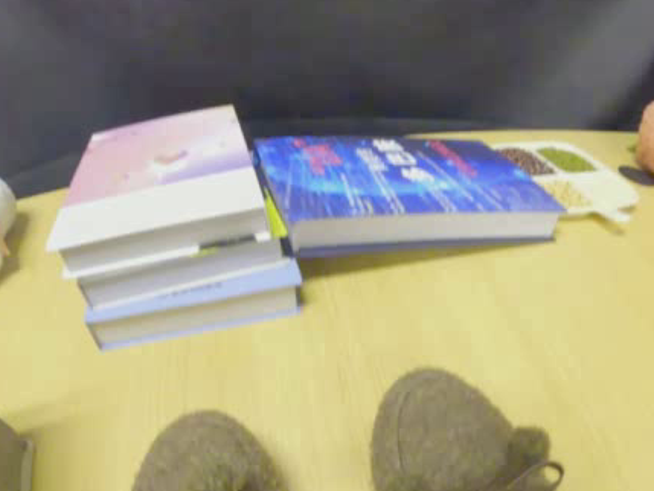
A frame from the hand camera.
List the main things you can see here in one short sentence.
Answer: There is a stack of books, a large blue book, a white divided tray with colored contents, and two fuzzy dark grey-brown objects.
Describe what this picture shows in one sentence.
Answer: Several books lie on a light wooden surface beside a white divided tray, with dark fabric behind and fuzzy grey-brown objects in the foreground.
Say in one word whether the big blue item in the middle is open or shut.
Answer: Shut
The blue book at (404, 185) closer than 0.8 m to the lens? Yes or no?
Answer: yes
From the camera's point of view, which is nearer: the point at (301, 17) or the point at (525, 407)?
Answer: point at (525, 407)
